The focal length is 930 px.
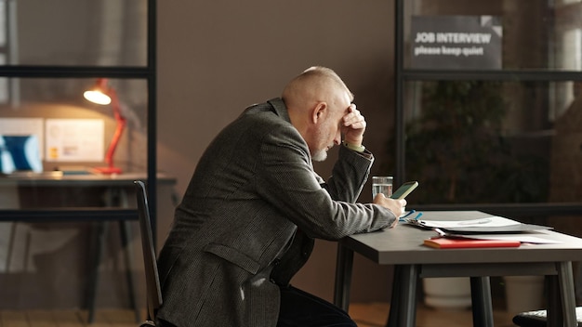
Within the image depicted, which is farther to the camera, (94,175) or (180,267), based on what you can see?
(94,175)

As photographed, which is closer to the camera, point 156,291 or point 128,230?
point 156,291

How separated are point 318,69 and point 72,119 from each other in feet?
7.77

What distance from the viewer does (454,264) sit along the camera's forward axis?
2441mm

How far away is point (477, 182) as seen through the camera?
5.27 meters

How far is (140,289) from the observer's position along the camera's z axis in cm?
514

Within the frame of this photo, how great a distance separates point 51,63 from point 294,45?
1681 mm

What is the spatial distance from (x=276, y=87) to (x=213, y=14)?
2.03 feet

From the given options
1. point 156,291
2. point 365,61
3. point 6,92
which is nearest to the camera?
point 156,291

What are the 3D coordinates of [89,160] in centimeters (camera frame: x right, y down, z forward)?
(-108, -2, 501)

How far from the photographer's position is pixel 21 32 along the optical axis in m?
5.01

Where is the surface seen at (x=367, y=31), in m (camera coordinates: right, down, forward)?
(0.50, -0.87, 6.10)

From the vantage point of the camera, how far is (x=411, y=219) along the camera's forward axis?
10.3ft

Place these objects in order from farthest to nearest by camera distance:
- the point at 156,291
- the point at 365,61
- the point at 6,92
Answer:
the point at 365,61 → the point at 6,92 → the point at 156,291

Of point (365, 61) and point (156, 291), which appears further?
point (365, 61)

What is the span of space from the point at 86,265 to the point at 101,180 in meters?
0.48

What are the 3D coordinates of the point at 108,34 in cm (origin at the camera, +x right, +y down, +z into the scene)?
(-99, -70, 506)

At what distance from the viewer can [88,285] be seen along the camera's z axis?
5.10 meters

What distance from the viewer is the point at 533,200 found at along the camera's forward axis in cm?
527

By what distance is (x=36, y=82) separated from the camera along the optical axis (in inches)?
196

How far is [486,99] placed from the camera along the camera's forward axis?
17.1ft

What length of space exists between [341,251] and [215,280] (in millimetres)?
796

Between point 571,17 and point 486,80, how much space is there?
600mm
